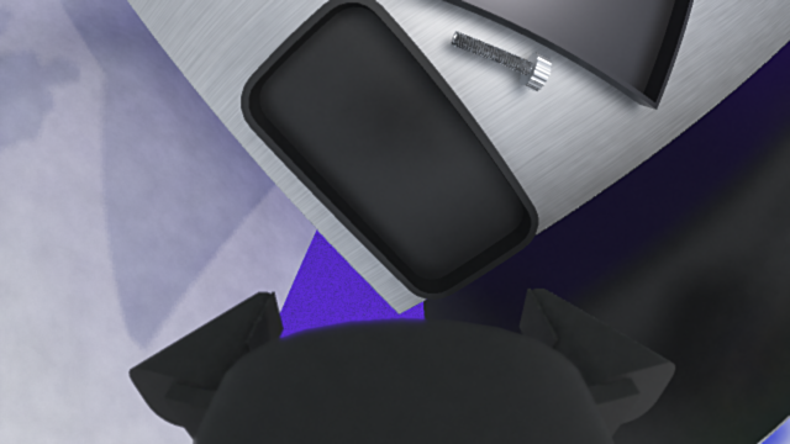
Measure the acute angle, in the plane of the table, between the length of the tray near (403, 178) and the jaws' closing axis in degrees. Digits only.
51
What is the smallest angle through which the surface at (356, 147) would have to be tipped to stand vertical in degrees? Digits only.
90
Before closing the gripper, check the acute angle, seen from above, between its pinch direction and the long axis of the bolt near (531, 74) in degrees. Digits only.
19
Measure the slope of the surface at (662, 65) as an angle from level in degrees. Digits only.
89
